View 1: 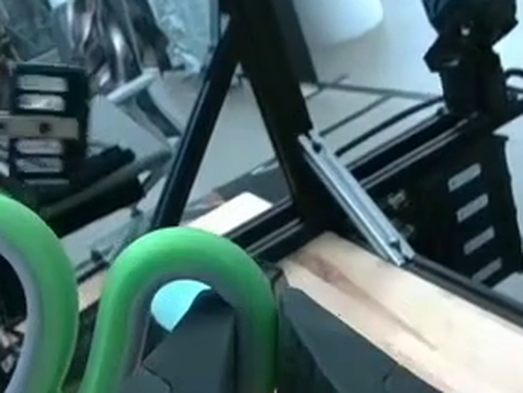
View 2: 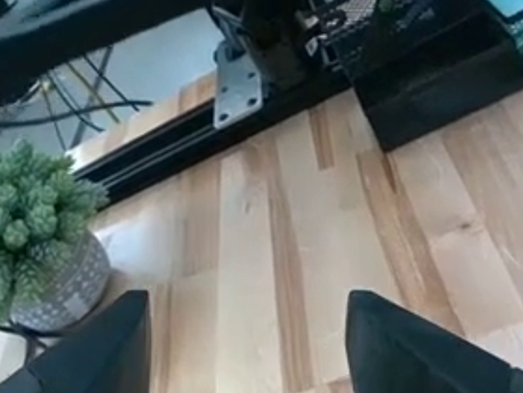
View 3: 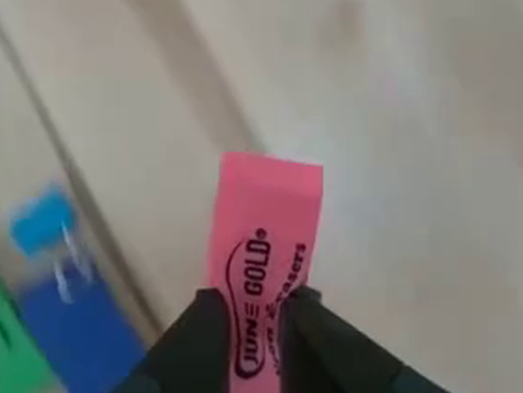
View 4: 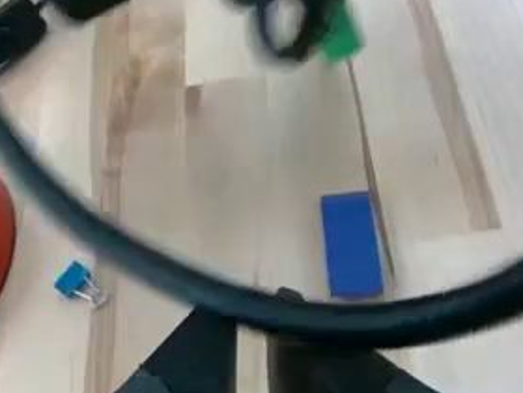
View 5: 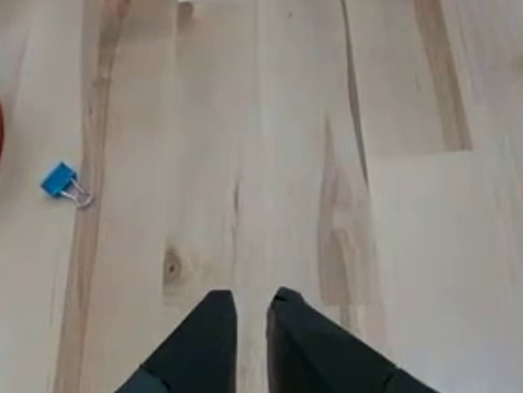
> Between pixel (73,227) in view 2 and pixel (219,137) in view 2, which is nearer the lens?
Pixel (73,227) in view 2
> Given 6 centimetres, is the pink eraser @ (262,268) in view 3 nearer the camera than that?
Nope
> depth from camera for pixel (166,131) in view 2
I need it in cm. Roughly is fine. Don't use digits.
Sixty-one centimetres
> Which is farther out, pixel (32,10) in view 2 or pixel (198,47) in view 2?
Pixel (198,47) in view 2
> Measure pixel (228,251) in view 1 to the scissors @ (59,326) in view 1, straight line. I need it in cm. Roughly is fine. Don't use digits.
Three centimetres
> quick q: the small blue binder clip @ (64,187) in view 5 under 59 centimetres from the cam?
Yep
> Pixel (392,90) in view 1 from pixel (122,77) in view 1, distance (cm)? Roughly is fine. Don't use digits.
One hundred fifty-three centimetres
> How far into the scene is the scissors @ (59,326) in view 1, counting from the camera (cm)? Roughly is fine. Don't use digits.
Ten centimetres
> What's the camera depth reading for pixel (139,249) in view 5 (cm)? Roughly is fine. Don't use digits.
Twenty-six centimetres
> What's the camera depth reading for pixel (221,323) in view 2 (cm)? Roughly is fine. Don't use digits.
Forty centimetres
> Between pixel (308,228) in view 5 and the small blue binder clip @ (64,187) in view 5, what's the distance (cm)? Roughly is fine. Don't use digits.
Twelve centimetres
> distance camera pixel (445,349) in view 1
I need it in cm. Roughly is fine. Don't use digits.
Forty-four centimetres
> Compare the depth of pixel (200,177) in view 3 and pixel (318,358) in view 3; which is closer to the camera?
Pixel (318,358) in view 3
